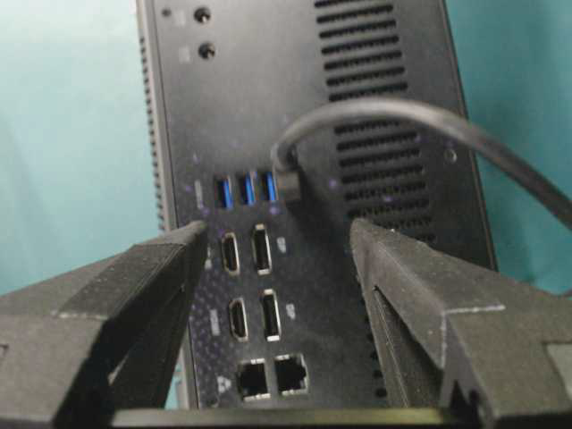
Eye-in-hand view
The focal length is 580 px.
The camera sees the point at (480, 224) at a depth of twenty centimetres.
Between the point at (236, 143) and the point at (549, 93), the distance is twenty-nine centimetres.
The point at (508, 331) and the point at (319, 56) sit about fifteen centimetres from each other.
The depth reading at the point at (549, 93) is forty-one centimetres.
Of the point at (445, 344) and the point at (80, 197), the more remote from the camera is the point at (80, 197).
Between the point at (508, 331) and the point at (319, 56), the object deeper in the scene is the point at (319, 56).
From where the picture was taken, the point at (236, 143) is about twenty-one centimetres away.
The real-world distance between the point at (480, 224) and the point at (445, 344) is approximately twelve centimetres.
